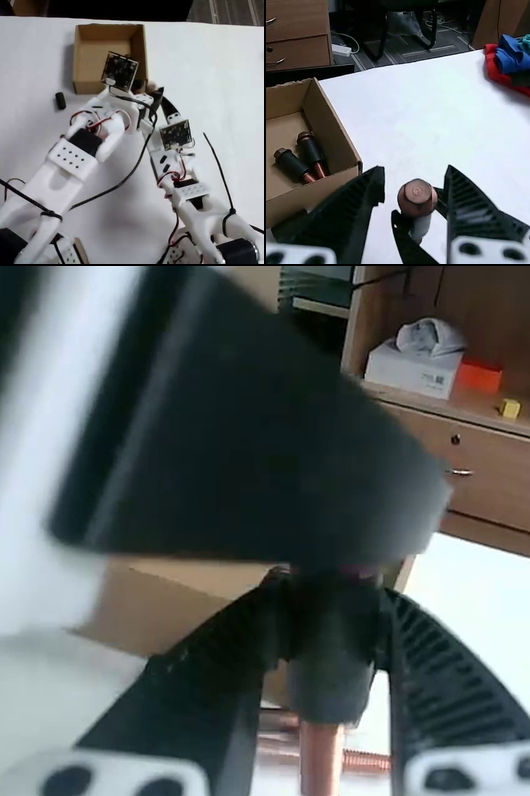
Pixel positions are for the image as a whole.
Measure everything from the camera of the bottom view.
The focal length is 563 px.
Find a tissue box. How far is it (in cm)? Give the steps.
Position in the image: (420, 364)
Opposite edges: (369, 357), (455, 375)
Span in the image = sqrt((455 - 369)^2 + (375 - 357)^2) = 88 px
True span ≈ 20.9 cm
Distance from the camera = focal length * true span / span in the image = 563 * 20.9 / 88 = 133.7 cm
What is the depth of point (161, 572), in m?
0.344
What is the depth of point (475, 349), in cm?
149.8
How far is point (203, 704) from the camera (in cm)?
9.1
